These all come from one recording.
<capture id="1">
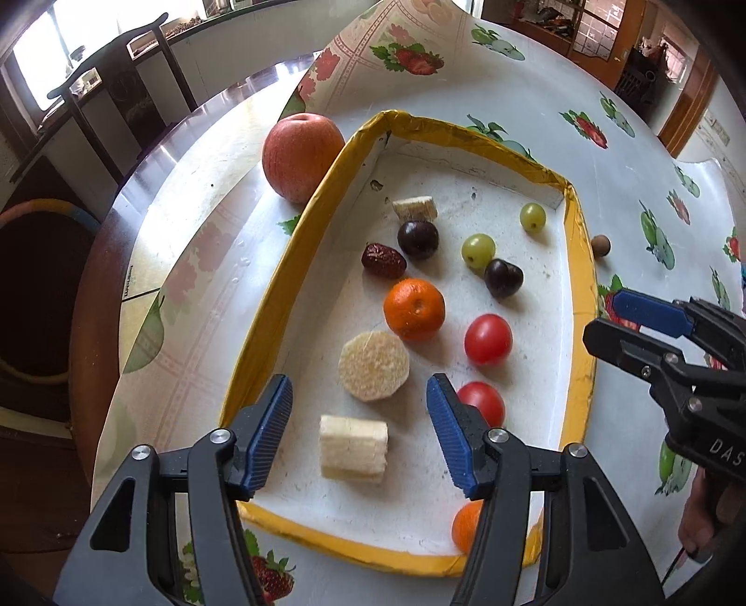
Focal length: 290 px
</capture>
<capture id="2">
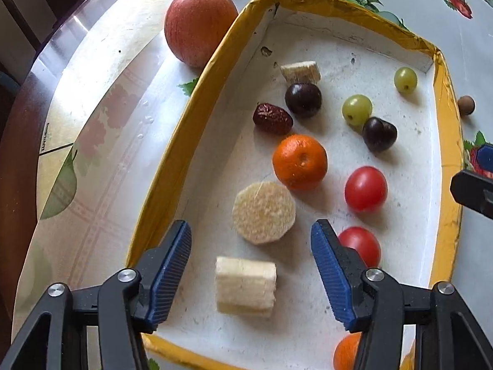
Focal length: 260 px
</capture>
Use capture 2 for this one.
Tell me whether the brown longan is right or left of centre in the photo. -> right
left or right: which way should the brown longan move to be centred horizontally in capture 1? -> left
